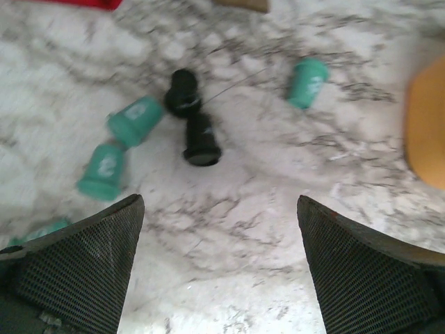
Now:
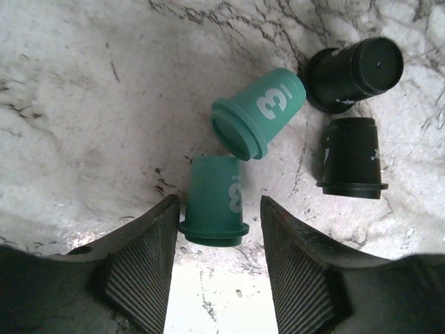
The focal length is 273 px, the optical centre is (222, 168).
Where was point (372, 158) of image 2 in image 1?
[202, 132]
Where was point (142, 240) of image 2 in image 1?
on the gripper
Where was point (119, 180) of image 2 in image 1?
[58, 177]
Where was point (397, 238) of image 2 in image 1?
[263, 195]
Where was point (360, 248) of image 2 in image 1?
[235, 205]
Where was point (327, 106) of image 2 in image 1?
[176, 112]
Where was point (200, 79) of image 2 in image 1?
[103, 114]
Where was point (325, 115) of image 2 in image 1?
[185, 122]
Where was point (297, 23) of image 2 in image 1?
[157, 76]
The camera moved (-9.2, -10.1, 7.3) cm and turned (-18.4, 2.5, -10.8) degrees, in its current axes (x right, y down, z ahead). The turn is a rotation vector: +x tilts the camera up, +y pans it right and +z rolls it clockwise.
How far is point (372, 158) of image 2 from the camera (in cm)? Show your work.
Match in image 1: (202, 132)
Lens distortion: small
Corrected for the turn = (202, 132) rotated by (18.4, -2.5, 10.8) degrees = (204, 31)
Disparity in x = 204 - 372 = -168 px
Pixels from centre = 204 - 222 = -18 px
Depth = (focal length * move right - pixels from centre * move ahead) / disparity = (273 * (-9.2) - (-18) * 7.3) / (-168) = (-2511.6 - (-131.4)) / (-168) = -2380.2 / (-168) = 14.2 cm
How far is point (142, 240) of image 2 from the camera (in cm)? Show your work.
Match in image 1: it moves with the camera, so can't triangulate
Estimated depth: about 8.7 cm
